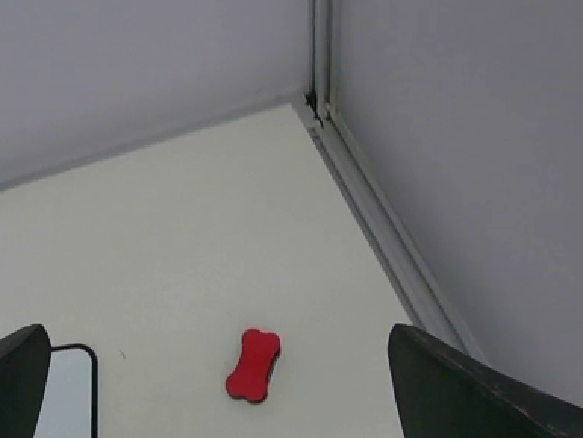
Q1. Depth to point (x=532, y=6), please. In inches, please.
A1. 16.1 inches.

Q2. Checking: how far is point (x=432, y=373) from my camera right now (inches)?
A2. 4.8 inches.

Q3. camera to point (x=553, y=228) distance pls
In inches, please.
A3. 17.7 inches.

